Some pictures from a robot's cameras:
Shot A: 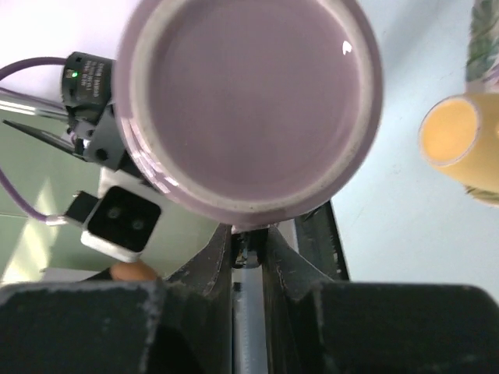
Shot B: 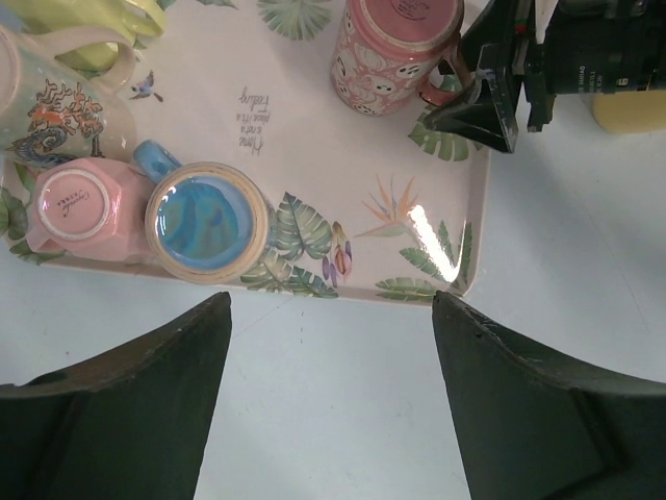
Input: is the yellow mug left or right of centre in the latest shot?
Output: left
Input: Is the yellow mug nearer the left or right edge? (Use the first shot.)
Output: right
